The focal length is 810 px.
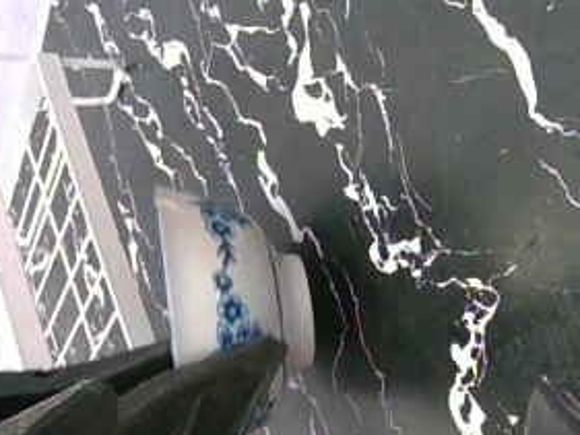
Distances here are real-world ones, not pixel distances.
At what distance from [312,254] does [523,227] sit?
0.409ft

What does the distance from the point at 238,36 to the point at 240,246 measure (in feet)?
0.45

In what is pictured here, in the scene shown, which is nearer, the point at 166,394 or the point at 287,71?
the point at 166,394

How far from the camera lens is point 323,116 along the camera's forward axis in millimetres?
349

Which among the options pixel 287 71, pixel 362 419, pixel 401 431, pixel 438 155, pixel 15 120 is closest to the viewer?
pixel 438 155

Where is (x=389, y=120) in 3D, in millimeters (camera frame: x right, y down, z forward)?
(38, -36, 312)

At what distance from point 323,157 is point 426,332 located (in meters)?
0.09

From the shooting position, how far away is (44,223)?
26.64 inches

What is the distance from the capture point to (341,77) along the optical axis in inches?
13.21

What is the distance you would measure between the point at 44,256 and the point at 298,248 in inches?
15.15

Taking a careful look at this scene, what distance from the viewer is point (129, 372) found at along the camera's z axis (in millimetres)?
293

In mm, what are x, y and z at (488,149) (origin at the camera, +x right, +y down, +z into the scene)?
(66, -23, 270)

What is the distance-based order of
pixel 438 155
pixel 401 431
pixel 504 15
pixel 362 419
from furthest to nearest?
1. pixel 362 419
2. pixel 401 431
3. pixel 438 155
4. pixel 504 15

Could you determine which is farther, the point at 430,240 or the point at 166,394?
the point at 430,240

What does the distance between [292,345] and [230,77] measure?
0.504 feet

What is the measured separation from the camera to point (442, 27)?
28.5 cm

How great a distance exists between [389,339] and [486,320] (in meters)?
0.06

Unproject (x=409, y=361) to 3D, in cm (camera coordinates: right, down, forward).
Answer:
(4.7, 5.7, 31.3)

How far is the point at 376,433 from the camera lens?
0.33m

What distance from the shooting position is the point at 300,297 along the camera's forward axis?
0.33 metres

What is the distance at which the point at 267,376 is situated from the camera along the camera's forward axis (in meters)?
0.30

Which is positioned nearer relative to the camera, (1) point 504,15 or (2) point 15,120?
(1) point 504,15

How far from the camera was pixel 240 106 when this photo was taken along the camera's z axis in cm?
40.6
